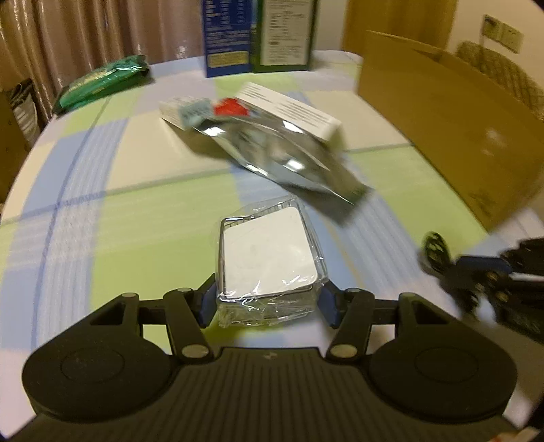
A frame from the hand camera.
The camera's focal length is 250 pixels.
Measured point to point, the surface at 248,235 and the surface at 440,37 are 106.3 cm apart.
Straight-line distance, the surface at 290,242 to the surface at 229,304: 4.7 cm.
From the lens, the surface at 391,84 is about 31.5 cm away.
